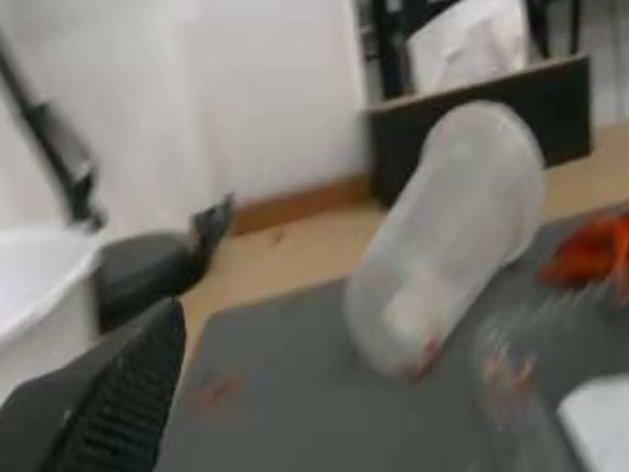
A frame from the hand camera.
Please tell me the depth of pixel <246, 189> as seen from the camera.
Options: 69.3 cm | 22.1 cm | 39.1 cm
69.3 cm
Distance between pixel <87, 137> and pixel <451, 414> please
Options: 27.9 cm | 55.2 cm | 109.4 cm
55.2 cm
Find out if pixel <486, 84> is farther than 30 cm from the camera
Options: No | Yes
Yes
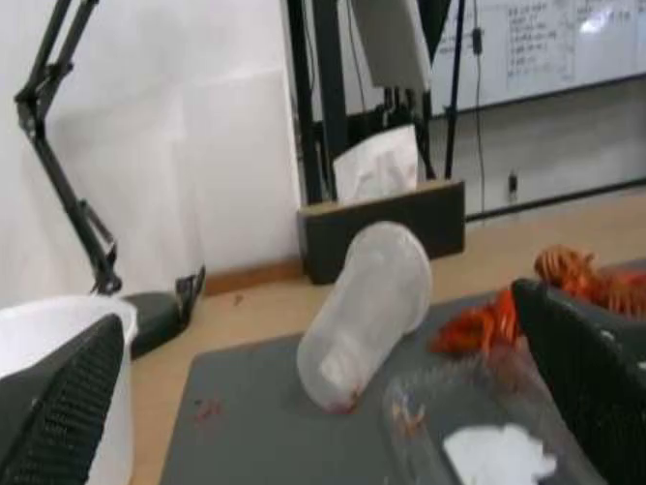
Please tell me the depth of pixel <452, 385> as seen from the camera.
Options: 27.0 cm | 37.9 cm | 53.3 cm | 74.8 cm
37.9 cm
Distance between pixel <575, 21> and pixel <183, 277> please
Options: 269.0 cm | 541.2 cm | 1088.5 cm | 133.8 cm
269.0 cm
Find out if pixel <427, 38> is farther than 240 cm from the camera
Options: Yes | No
No
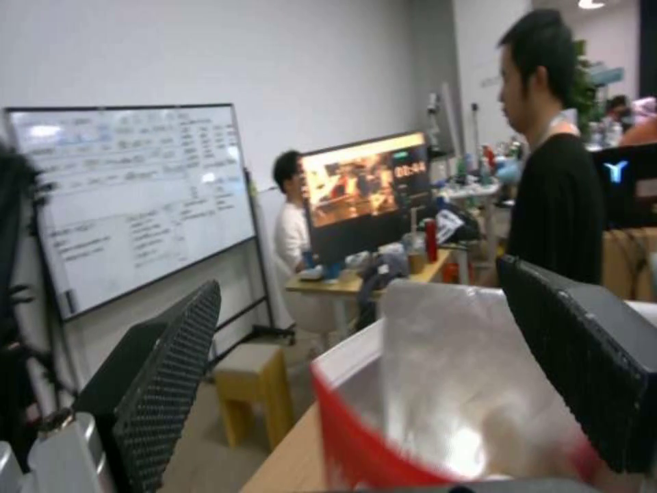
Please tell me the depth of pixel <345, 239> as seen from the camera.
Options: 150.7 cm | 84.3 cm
150.7 cm
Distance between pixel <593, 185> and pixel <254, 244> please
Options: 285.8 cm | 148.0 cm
285.8 cm
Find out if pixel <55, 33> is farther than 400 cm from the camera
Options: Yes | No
No
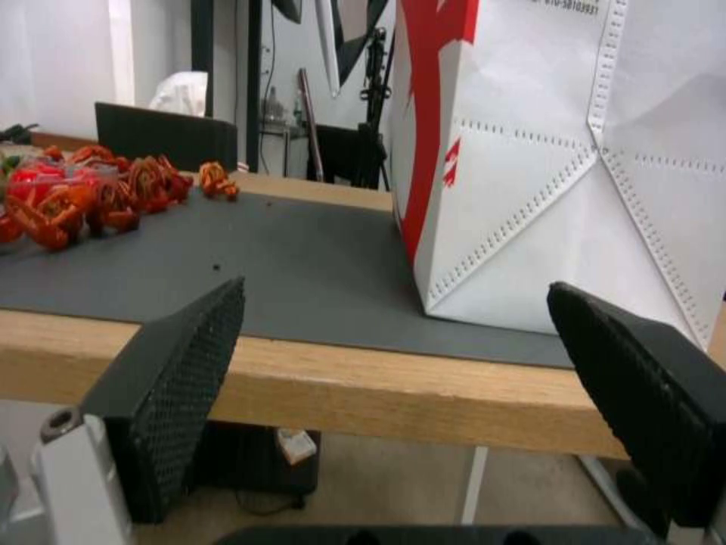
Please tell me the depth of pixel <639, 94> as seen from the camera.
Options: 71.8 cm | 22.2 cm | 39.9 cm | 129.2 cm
22.2 cm
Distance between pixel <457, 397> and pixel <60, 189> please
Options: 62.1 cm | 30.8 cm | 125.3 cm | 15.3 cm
30.8 cm
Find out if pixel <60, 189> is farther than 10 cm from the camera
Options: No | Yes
Yes
